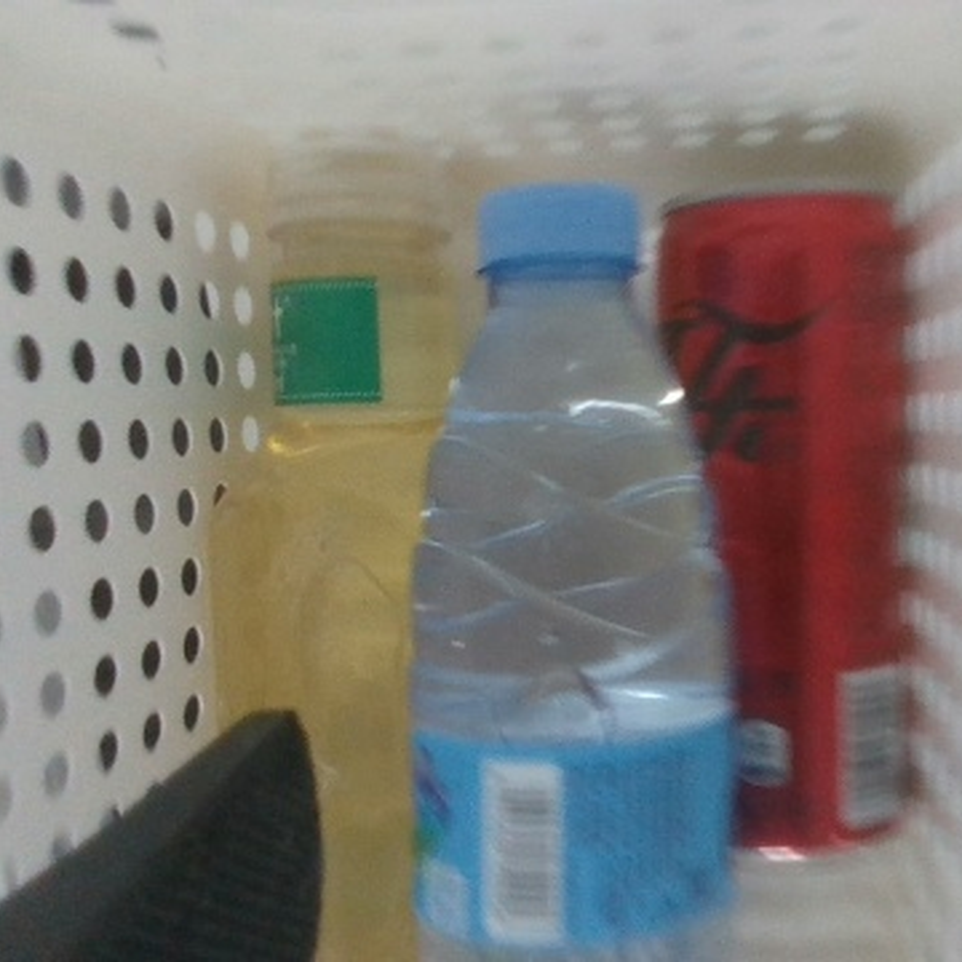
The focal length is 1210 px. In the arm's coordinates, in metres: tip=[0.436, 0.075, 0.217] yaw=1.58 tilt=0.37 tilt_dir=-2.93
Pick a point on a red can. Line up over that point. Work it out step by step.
Red can: at (789, 509)
Where the gripper would land: (725, 647)
Offset right in the picture ≈ 0.013 m
Offset up in the picture ≈ 0.024 m
Picture right, in the arm's axes = (cos(yaw), sin(yaw)) = (cos(1.58), sin(1.58)) = (-0.009, 1.000)
Picture up, in the arm's axes = (-sin(yaw), cos(yaw)) = (-1.000, -0.009)
Move = offset right × picture right + offset up × picture up = 0.013 × (-0.009, 1.000) + 0.024 × (-1.000, -0.009) = (-0.024, 0.013) m
Target = tip + move = (0.436, 0.075) + (-0.024, 0.013) = (0.412, 0.088) m
Length of the move = √((-0.024)² + 0.013²) = 0.027 m
Lined up before moving (within 0.02 m)? 0.027 ≥ 0.02, so no
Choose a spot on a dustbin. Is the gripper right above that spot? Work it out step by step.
Dustbin: at (70, 482)
Where the gripper would land: (725, 647)
Offset right in the picture ≈ -0.126 m
Offset up in the picture ≈ 0.033 m
Picture right, in the arm's axes = (cos(yaw), sin(yaw)) = (cos(1.58), sin(1.58)) = (-0.009, 1.000)
Picture up, in the arm's axes = (-sin(yaw), cos(yaw)) = (-1.000, -0.009)
Move = offset right × picture right + offset up × picture up = -0.126 × (-0.009, 1.000) + 0.033 × (-1.000, -0.009) = (-0.032, -0.126) m
Target = tip + move = (0.436, 0.075) + (-0.032, -0.126) = (0.404, -0.051) m
Length of the move = √((-0.032)² + (-0.126)²) = 0.130 m
Lined up (within 0.02 m)? 0.130 ≥ 0.02, so no
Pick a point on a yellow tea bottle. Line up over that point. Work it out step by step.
Yellow tea bottle: at (351, 535)
Where the gripper would land: (725, 647)
Offset right in the picture ≈ -0.086 m
Offset up in the picture ≈ 0.020 m
Picture right, in the arm's axes = (cos(yaw), sin(yaw)) = (cos(1.58), sin(1.58)) = (-0.009, 1.000)
Picture up, in the arm's axes = (-sin(yaw), cos(yaw)) = (-1.000, -0.009)
Move = offset right × picture right + offset up × picture up = -0.086 × (-0.009, 1.000) + 0.020 × (-1.000, -0.009) = (-0.019, -0.086) m
Target = tip + move = (0.436, 0.075) + (-0.019, -0.086) = (0.417, -0.011) m
Length of the move = √((-0.019)² + (-0.086)²) = 0.088 m
Lined up before moving (within 0.02 m)? 0.088 ≥ 0.02, so no
